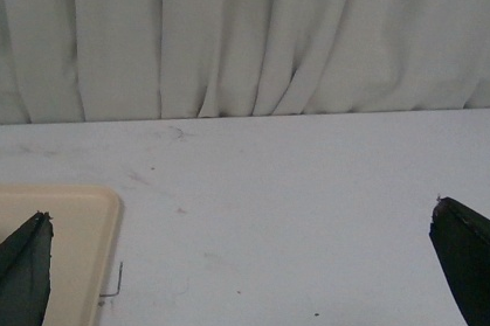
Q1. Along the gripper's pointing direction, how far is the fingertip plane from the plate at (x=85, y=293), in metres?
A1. It's 0.183 m.

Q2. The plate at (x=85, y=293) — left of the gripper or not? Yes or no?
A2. Yes.

